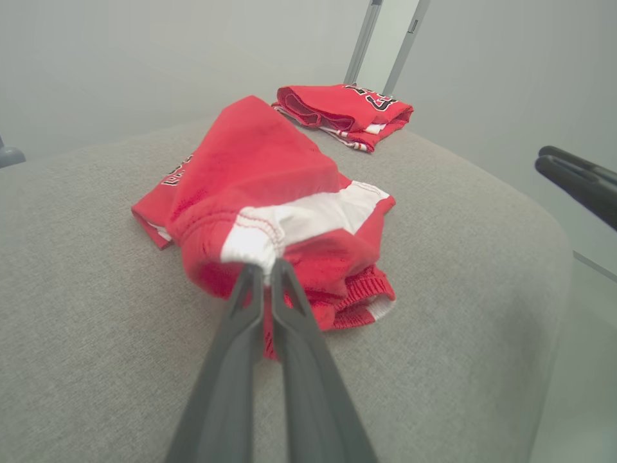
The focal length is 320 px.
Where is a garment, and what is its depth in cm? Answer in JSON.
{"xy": [346, 110], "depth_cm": 46.6}
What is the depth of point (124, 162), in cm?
33.0
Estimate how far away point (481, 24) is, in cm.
79.7
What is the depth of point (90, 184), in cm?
29.3
